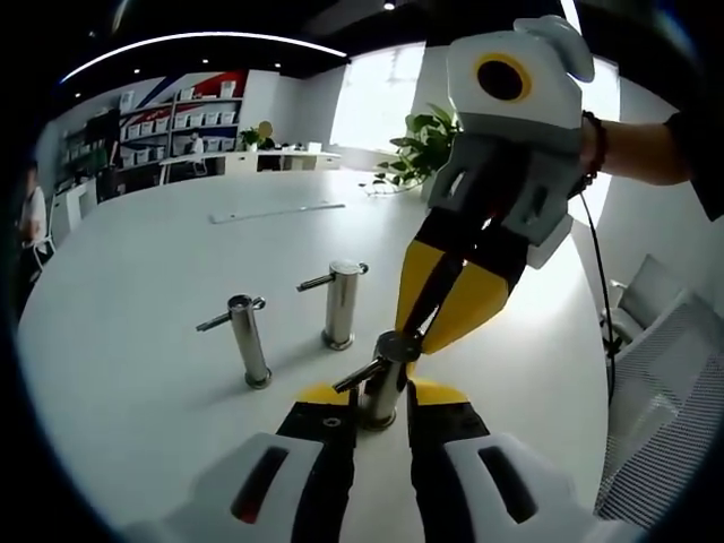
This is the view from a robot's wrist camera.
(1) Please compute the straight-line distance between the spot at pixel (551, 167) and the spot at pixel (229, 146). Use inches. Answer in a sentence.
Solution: The real-world distance between the spot at pixel (551, 167) and the spot at pixel (229, 146) is approximately 210.1 inches.
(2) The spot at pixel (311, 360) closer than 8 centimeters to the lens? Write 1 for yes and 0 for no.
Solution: 0
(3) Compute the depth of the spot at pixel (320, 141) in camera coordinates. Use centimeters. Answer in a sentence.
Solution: From where the picture was taken, the spot at pixel (320, 141) is about 396.6 centimeters away.
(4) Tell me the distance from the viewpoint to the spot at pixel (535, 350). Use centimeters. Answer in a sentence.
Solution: Looking through the camera, the spot at pixel (535, 350) is about 20.5 centimeters away.
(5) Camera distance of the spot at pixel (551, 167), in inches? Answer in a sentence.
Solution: The spot at pixel (551, 167) appears at a camera distance of 3.6 inches.
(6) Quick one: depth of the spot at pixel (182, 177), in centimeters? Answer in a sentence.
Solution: In this image, the depth of the spot at pixel (182, 177) is roughly 259.5 centimeters.
